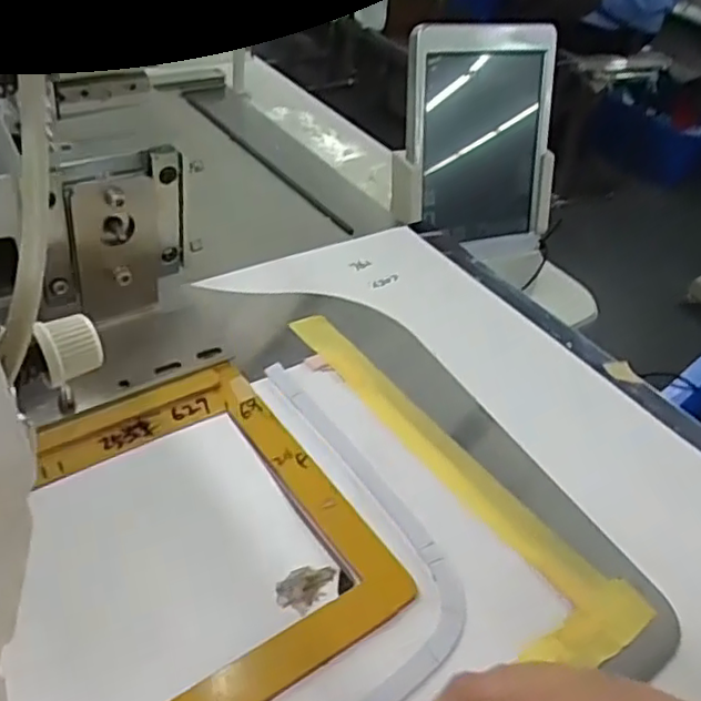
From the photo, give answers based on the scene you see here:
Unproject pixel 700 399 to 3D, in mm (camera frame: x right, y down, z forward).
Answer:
(280, 40, 582)

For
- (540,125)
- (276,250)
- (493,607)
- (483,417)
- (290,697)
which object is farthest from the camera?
(540,125)

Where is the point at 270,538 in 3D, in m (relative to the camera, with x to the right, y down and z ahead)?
(-0.038, 0.088, 0.339)

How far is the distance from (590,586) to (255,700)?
0.16 metres

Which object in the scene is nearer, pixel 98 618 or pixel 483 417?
pixel 98 618

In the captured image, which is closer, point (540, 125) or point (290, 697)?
point (290, 697)

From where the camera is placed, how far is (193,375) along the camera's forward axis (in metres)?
0.40

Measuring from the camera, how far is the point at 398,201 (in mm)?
641

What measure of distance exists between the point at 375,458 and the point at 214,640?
0.13m

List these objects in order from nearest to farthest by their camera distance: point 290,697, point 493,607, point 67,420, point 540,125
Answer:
point 290,697
point 493,607
point 67,420
point 540,125

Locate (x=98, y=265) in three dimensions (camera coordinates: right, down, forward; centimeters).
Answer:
(-13.3, -4.5, 38.3)

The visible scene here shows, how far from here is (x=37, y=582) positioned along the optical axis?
294 mm

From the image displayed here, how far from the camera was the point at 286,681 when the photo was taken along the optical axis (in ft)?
0.96

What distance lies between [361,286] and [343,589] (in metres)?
0.23

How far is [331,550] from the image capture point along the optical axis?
338 millimetres

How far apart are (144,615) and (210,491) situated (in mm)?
66

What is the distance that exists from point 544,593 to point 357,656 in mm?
95

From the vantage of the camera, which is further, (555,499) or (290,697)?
(555,499)

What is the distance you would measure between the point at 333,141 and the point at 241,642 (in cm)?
74.5

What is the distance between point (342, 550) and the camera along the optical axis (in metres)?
0.34

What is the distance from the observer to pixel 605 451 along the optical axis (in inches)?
16.31

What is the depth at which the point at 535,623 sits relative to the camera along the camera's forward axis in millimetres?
324

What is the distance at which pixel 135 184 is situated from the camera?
377 mm
